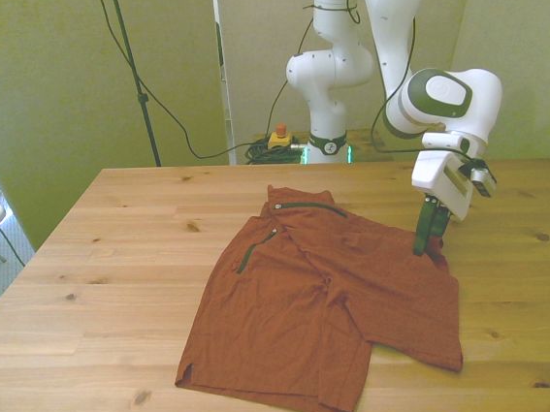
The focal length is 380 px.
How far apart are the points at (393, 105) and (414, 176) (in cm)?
18.4
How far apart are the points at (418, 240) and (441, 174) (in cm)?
12.0
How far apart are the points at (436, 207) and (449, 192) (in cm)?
3.9
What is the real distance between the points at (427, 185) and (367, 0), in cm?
38.4
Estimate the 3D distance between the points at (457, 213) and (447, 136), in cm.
17.2
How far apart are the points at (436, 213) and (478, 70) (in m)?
0.269
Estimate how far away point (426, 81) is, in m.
0.651
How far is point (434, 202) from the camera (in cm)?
64.2
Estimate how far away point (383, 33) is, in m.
0.753
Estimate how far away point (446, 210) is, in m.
0.689
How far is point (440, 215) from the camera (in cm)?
69.3
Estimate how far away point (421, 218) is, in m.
0.654
